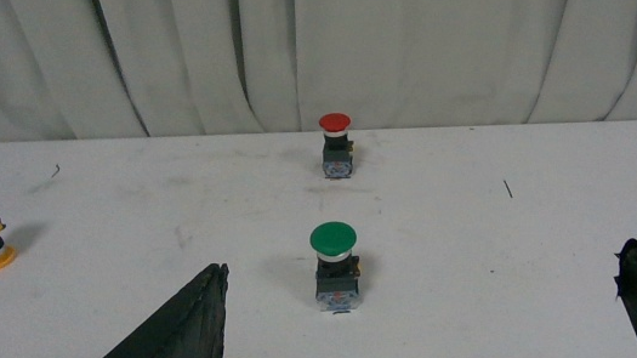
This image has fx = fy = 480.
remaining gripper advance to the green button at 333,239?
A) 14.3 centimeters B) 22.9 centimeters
B
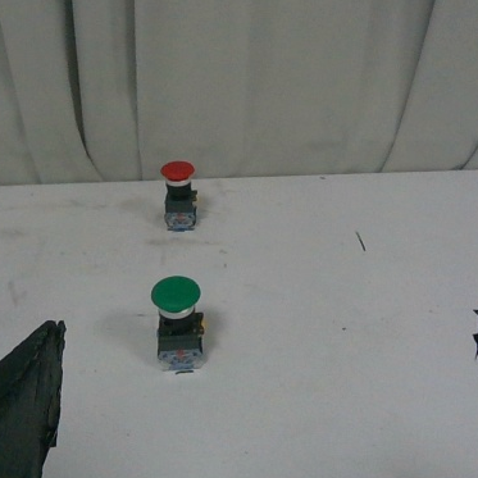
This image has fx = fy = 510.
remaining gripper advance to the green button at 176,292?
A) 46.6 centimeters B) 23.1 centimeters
B
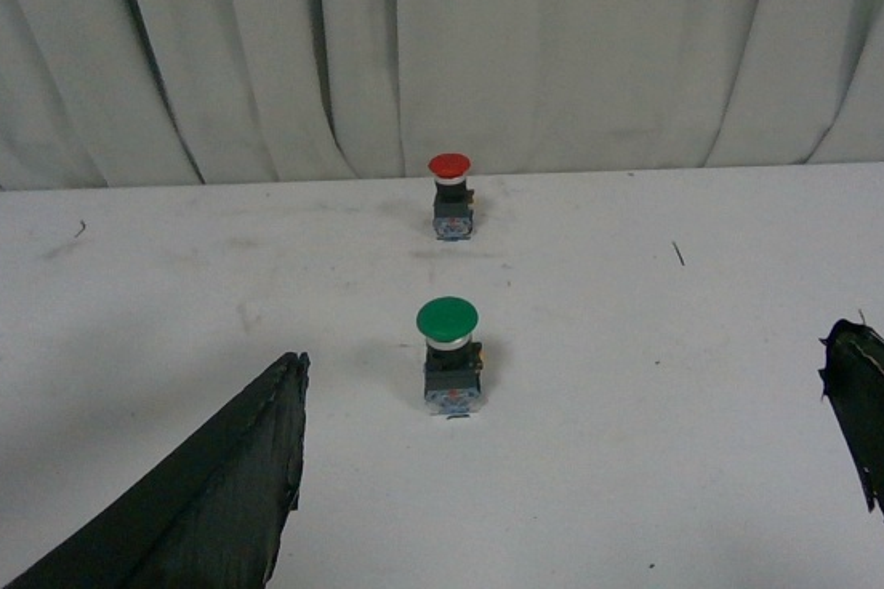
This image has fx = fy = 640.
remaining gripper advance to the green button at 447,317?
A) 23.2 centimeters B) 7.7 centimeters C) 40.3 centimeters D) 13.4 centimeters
A
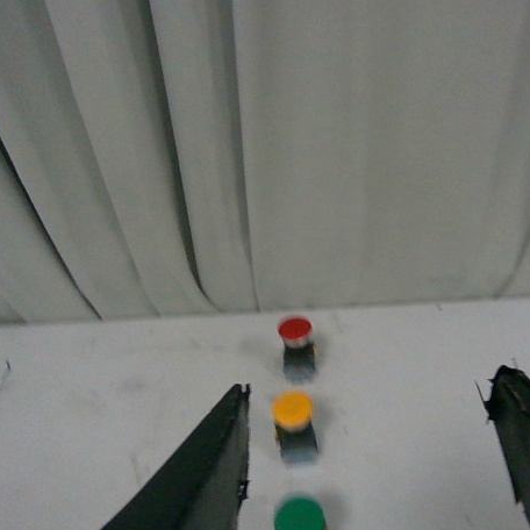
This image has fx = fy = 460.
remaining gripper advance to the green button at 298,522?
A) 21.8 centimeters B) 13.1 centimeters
B
